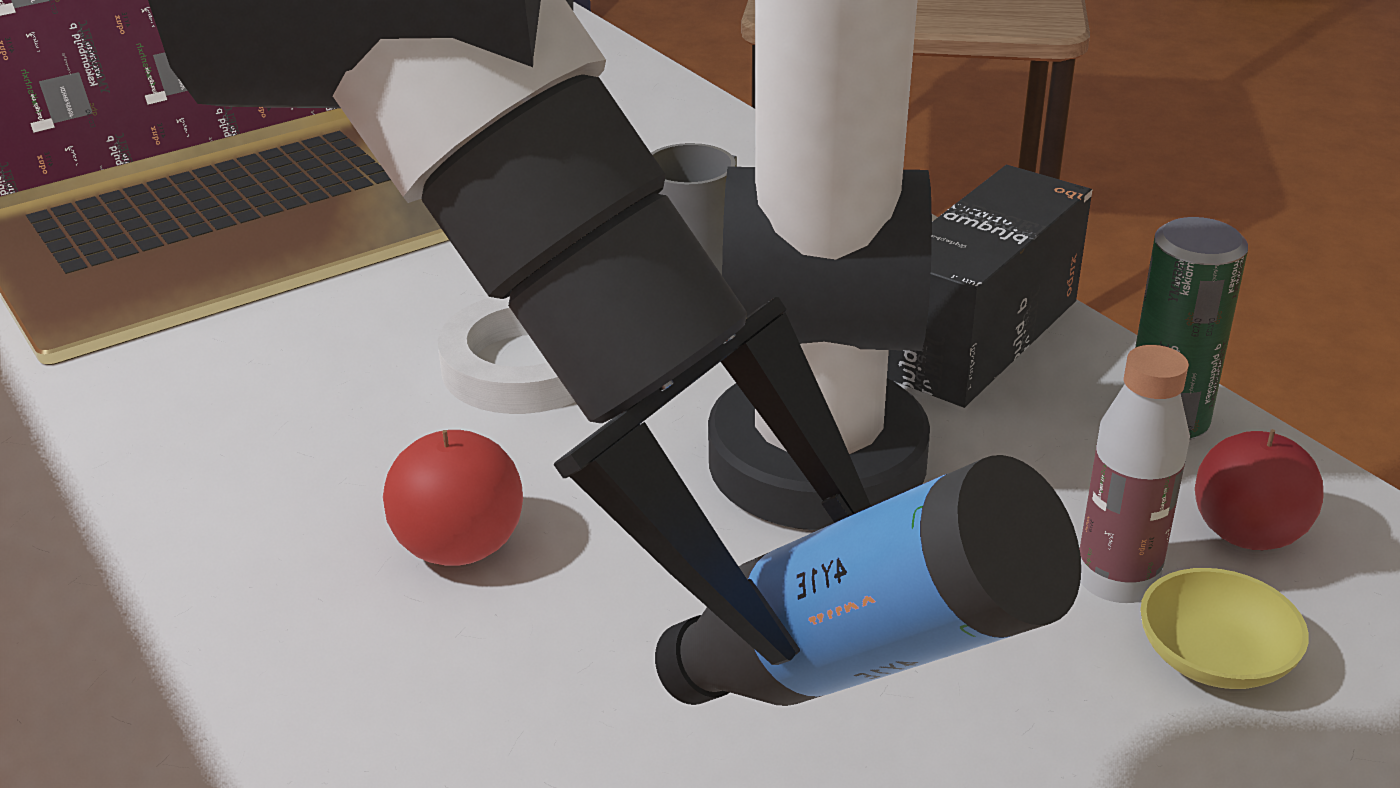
Question: What depth does the camera see the bottle near column 893, row 589 at? In inches, please.
Answer: 17.6 inches

Question: how far is the bottle near column 893, row 589 from the laptop near column 165, row 187 in real life
In inches, please.
Answer: 37.7 inches

Question: What's the depth of the box near column 996, row 281 in this frame? In inches, please.
Answer: 38.0 inches

Question: How much further from the camera does the surface at column 401, row 201 appear to be than the surface at column 506, row 293? In inches, please.
Answer: 29.1 inches

Question: If you measured straight from the surface at column 506, row 293 to the box near column 996, row 281 with a ruler, what would you get? In inches, please.
Answer: 21.5 inches

Question: What is the depth value of the laptop near column 165, row 187? In inches, please.
Answer: 48.9 inches

Question: How far would I have to move to get from the surface at column 163, row 357 to the surface at column 193, row 208 in a straight line? In inches, please.
Answer: 7.8 inches

